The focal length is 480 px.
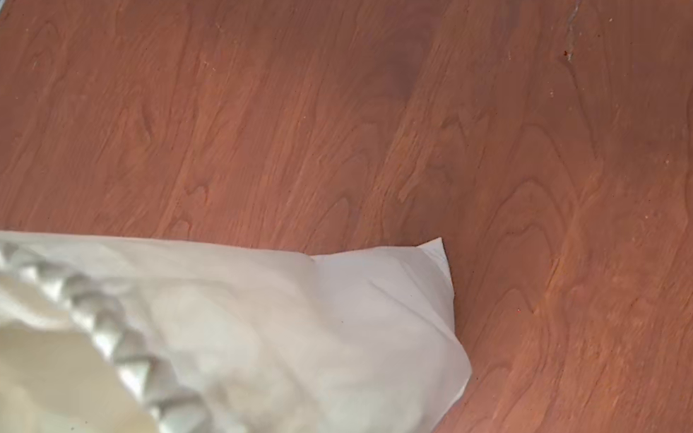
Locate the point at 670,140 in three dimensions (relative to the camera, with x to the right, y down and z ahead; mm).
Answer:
(228, -49, 343)

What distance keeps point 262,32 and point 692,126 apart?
14.16 inches

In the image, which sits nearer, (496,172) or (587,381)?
(587,381)

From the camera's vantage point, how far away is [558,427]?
0.320 m

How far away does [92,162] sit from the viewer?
48.2 centimetres

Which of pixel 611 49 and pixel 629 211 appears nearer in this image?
pixel 629 211

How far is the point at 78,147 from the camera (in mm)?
492

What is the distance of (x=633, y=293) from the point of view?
0.327m

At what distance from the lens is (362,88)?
418 mm

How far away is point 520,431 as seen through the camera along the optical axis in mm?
325

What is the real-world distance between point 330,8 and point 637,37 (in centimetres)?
25.1

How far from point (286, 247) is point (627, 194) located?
26.1 cm

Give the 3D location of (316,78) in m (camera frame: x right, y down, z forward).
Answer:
(-0.028, -0.115, 0.433)

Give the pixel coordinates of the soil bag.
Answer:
(270, 339)

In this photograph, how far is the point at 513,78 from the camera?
15.12 inches

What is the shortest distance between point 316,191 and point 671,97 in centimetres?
27.3

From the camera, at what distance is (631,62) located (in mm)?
362

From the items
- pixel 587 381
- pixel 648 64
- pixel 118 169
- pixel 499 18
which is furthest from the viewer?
pixel 118 169
